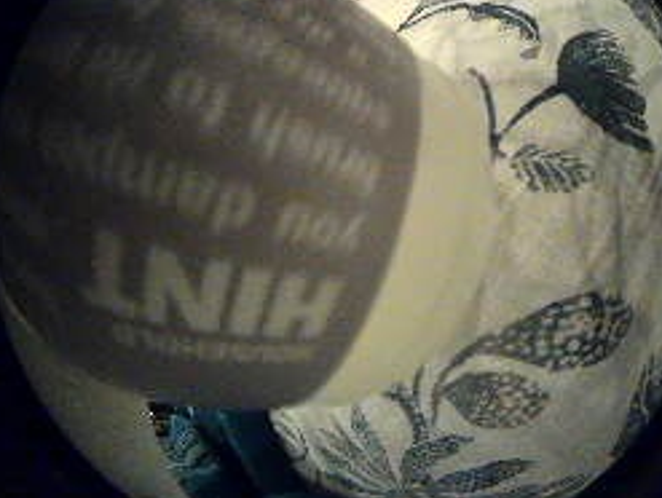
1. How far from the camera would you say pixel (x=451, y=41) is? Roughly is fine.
Close to 4 centimeters.
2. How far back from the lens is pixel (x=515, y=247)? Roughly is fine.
The camera is 3 centimeters from pixel (x=515, y=247).
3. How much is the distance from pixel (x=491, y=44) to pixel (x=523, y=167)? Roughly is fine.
Looks like 4 centimeters.
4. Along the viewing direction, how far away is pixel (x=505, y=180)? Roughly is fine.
3 centimeters or so.
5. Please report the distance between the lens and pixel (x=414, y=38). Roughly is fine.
It's roughly 5 centimeters from the lens.
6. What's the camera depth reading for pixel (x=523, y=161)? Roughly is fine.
Estimated at 3 centimeters.
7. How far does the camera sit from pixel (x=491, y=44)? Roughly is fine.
It's about 3 centimeters away.
